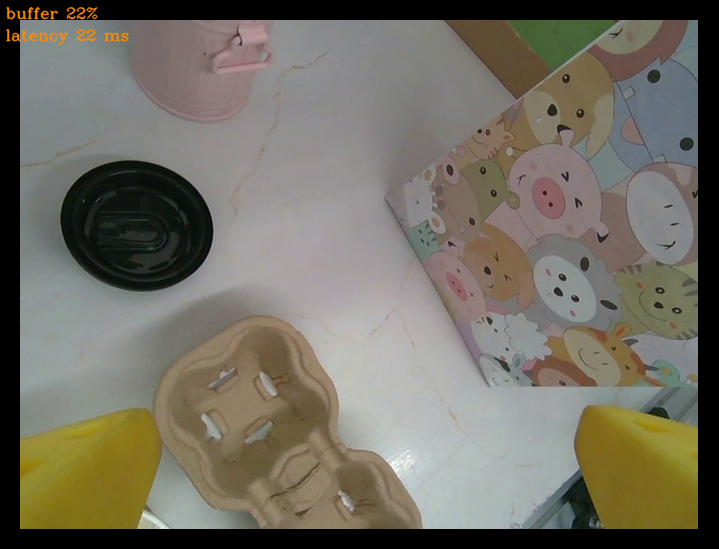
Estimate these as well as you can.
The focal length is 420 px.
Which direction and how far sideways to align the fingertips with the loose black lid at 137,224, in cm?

left by 15.6cm

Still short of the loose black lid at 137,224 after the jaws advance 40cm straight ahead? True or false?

false

